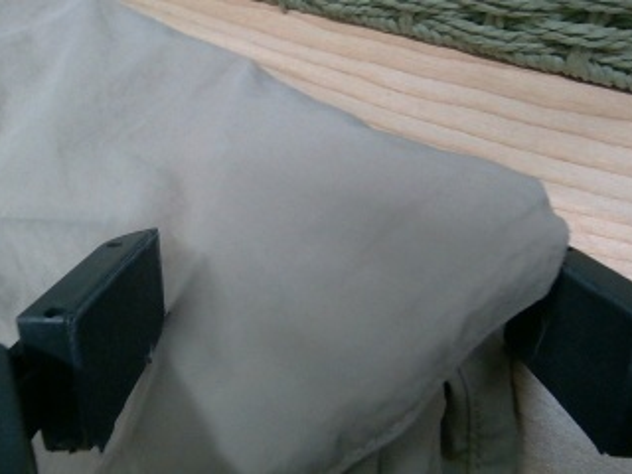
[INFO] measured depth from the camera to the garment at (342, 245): 8.8 centimetres
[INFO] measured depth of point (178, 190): 10.5 centimetres
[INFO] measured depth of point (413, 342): 7.5 centimetres
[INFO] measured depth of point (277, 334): 8.2 centimetres
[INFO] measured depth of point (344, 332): 7.9 centimetres
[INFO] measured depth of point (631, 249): 11.1 centimetres
